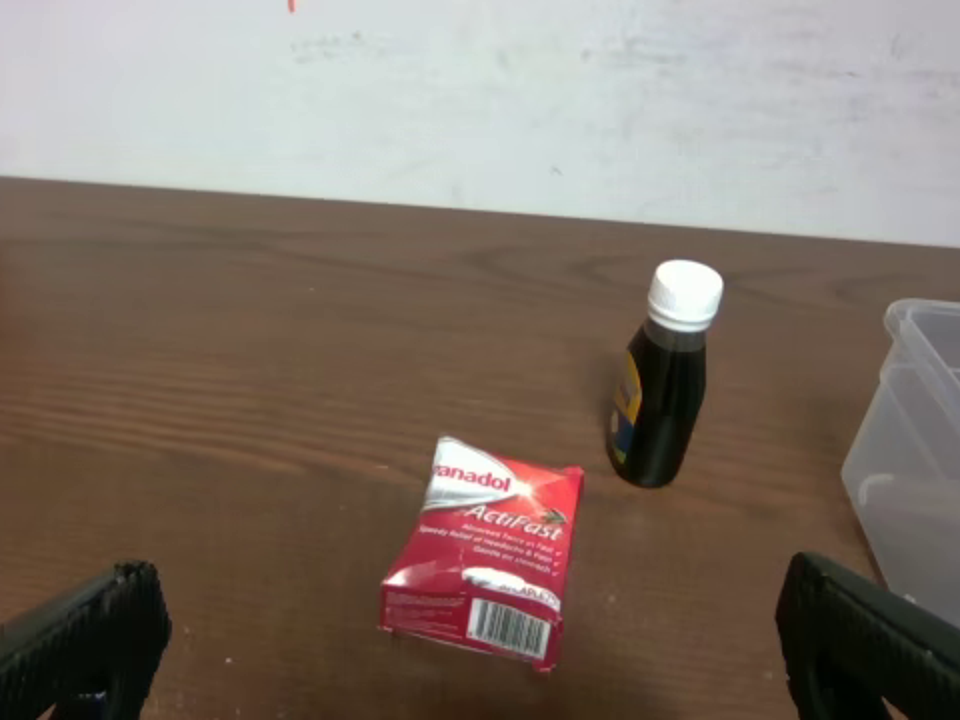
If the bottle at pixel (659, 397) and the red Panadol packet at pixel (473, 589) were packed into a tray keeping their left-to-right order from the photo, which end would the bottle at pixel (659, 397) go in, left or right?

right

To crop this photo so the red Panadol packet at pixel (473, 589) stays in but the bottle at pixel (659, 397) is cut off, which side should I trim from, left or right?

right

